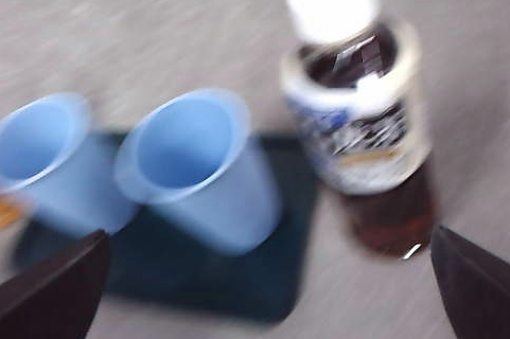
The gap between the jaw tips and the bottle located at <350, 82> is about 0.100 m.
